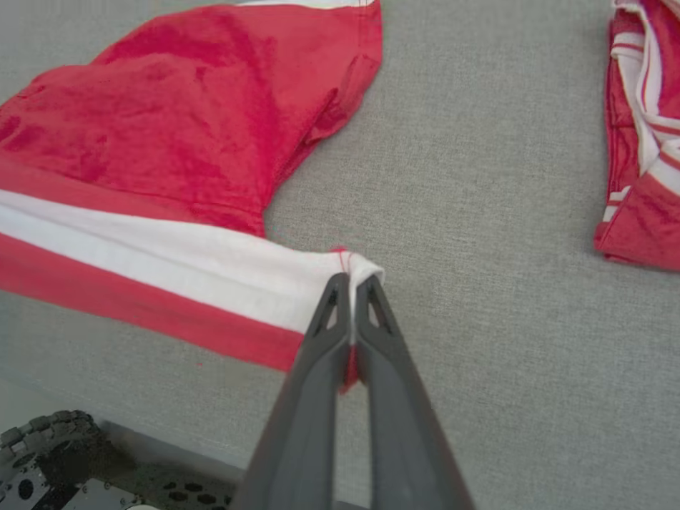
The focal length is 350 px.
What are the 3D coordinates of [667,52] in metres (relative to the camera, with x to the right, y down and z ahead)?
(0.207, -0.128, 0.211)

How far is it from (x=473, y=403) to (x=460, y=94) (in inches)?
8.05

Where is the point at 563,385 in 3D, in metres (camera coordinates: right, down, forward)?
(0.127, 0.075, 0.200)

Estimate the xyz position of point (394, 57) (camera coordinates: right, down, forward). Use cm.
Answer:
(4.0, -14.7, 26.1)

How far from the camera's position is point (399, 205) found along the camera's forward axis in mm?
232

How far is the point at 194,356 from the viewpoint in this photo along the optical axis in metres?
0.237

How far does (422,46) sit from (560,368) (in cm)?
23.8

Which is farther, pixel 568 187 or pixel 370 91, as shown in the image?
pixel 370 91

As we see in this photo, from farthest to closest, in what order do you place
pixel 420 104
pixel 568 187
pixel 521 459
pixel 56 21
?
1. pixel 56 21
2. pixel 420 104
3. pixel 568 187
4. pixel 521 459

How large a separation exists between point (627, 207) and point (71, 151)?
13.79 inches

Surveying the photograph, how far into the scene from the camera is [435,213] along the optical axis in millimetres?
227

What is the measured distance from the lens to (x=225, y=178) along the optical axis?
23.3cm

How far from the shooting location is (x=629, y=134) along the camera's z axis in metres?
0.215

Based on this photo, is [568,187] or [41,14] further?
[41,14]

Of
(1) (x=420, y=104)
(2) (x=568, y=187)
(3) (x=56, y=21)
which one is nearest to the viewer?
(2) (x=568, y=187)

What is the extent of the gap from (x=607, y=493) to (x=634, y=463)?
22 millimetres

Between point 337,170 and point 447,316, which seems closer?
point 447,316

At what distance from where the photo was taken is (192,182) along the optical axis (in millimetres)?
235

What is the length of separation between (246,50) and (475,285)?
22.6 centimetres

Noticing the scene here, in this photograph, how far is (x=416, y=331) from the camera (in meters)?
0.216

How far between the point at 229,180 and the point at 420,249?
0.132m

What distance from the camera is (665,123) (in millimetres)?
196

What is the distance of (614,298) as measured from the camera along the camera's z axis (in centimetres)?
20.4
